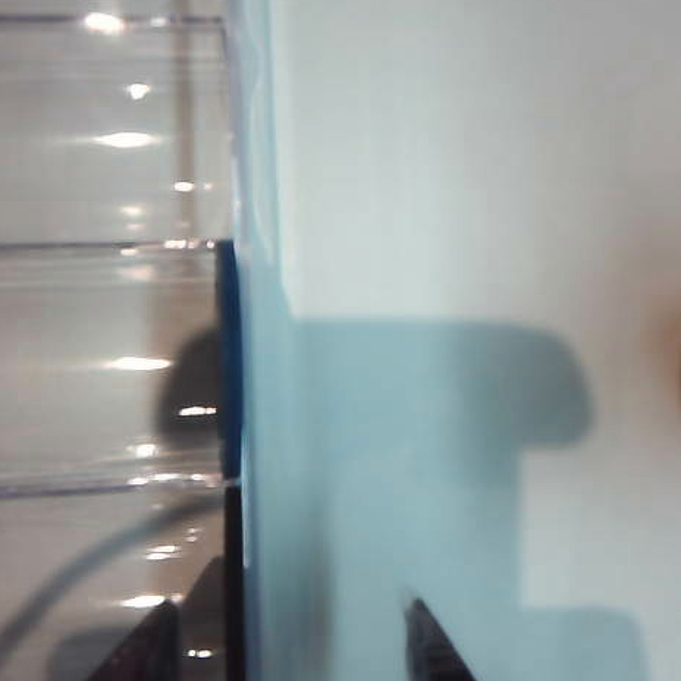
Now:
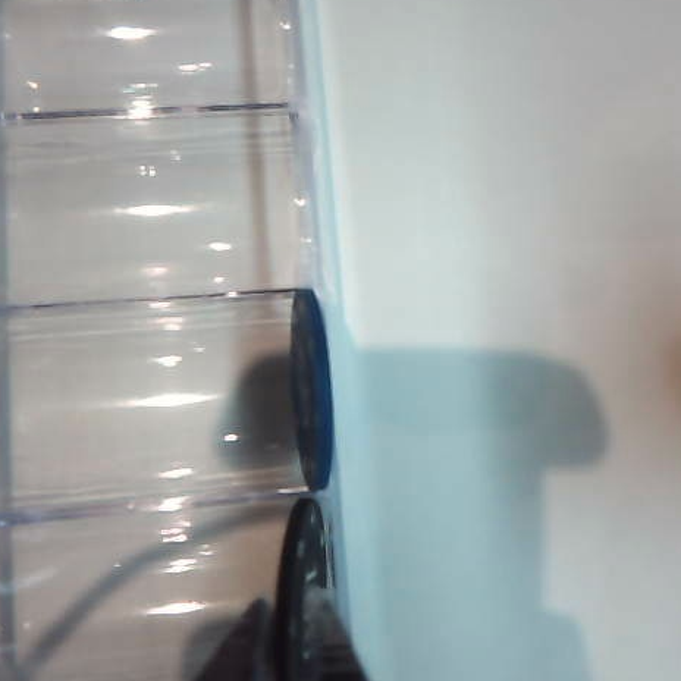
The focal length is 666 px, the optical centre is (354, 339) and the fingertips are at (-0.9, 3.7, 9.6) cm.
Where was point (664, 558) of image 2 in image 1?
[649, 548]
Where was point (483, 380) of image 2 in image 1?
[449, 352]
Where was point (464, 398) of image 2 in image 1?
[427, 371]
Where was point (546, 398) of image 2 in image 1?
[523, 371]
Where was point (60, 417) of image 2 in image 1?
out of view
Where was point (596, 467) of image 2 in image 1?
[579, 447]
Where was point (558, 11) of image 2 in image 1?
out of view
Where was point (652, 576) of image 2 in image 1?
[637, 567]
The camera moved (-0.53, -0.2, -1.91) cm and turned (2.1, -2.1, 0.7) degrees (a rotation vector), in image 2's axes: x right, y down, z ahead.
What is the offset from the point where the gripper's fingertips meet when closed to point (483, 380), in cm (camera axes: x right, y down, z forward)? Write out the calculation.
Same point in image 1: (449, 352)
Lens distortion: small
With the camera's turn undone = (449, 352) rotated by (-2.1, 2.1, -0.7) degrees = (475, 375)
Disparity in x = 475 - 483 = -8 px, too small to triangulate
Estimated depth ≈ 15.2 cm
Right of the camera = (x - centre x) * depth / focal length = (483 - 354) * 15.2 / 666 = 2.9 cm
Down from the camera = (y - centre y) * depth / focal length = (380 - 339) * 15.2 / 666 = 0.9 cm
Offset = (right, down, depth) - fingertips = (2.9, 0.9, 15.2) - (-0.9, 3.7, 9.6) = (3.8, -2.8, 5.6) cm
Between the fingers? no
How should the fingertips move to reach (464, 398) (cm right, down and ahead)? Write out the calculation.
Same point in image 1: (427, 371)
Lens distortion: small
With the camera's turn undone = (427, 371) rotated by (-2.1, 2.1, -0.7) degrees = (453, 395)
Disparity in x = 453 - 464 = -11 px
Pixels from centre = 453 - 354 = 99 px
Depth = (focal length * move right - pixels from centre * move ahead) / disparity = (666 * (-0.53) - 99 * (-1.91)) / (-11) = (-352.98 - (-189.09)) / (-11) = -163.89 / (-11) = 14.9 cm
Right of the camera = (x - centre x) * depth / focal length = (464 - 354) * 14.9 / 666 = 2.5 cm
Down from the camera = (y - centre y) * depth / focal length = (398 - 339) * 14.9 / 666 = 1.3 cm
Offset = (right, down, depth) - fingertips = (2.5, 1.3, 14.9) - (-0.9, 3.7, 9.6) = (3.4, -2.4, 5.3) cm
Between the fingers? no
